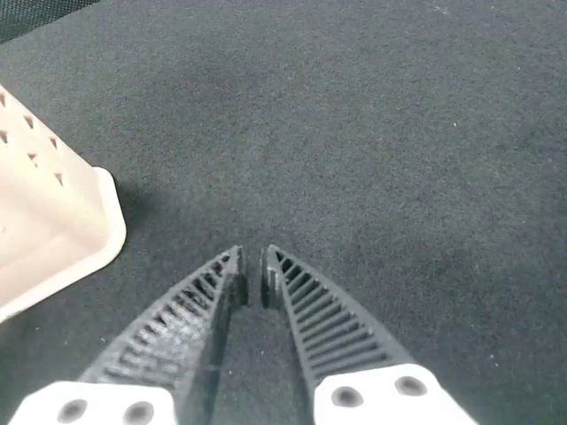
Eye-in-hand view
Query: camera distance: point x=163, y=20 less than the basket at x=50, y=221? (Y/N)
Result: N.
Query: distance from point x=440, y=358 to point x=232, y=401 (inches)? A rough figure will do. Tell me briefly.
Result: The distance from point x=440, y=358 to point x=232, y=401 is 3 inches.
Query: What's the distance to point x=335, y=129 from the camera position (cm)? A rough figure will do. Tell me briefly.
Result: The z-distance from the camera to point x=335, y=129 is 21 centimetres.
